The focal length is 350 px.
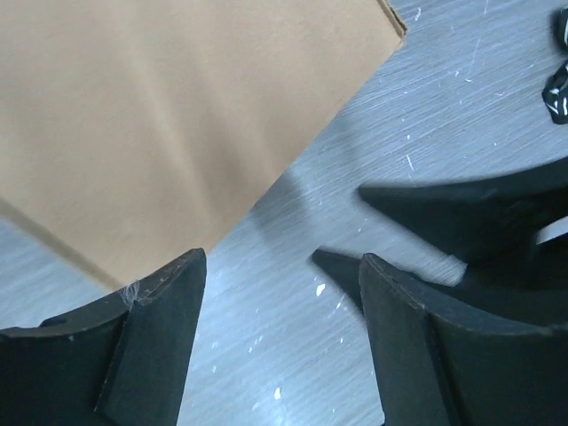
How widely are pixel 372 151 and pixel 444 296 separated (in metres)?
0.25

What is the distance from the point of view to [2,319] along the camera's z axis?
0.758ft

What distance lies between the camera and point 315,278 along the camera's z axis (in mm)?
321

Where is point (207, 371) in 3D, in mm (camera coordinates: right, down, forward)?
(-66, 134, 294)

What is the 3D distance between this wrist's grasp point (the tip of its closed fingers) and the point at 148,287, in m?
0.06

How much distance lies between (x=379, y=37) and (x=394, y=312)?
0.20 m

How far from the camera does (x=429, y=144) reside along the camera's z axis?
348 mm

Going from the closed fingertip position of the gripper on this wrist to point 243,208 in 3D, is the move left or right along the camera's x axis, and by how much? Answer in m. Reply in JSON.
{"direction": "left", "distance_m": 0.023}

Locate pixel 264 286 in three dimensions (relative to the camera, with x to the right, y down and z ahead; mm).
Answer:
(-18, 62, 302)

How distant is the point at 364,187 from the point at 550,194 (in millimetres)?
89

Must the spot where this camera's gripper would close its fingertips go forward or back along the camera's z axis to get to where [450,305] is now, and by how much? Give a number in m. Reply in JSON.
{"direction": "back", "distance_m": 0.063}

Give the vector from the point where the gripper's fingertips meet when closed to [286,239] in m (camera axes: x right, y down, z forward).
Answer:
(0.004, 0.004, 0.153)

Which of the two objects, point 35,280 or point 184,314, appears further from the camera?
point 35,280

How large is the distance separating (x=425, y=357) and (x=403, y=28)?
23.6 centimetres

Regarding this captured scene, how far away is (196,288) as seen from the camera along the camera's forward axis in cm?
13.6

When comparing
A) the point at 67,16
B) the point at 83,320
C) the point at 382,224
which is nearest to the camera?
the point at 83,320

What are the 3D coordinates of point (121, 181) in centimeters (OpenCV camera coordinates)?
(-8.9, -1.8, 18.9)

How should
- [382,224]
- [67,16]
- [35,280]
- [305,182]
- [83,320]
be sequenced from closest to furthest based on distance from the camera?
[83,320], [67,16], [35,280], [305,182], [382,224]

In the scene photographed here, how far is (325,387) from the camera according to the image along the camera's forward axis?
34.6 cm

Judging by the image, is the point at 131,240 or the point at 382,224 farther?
the point at 382,224

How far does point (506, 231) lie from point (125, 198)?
198mm

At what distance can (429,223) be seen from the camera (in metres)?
0.19

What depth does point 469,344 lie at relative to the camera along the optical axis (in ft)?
0.20

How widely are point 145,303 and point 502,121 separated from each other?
0.43 metres

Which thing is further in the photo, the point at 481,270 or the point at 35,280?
the point at 35,280

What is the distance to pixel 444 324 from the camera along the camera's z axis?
2.84 inches

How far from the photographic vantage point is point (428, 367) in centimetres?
7.9
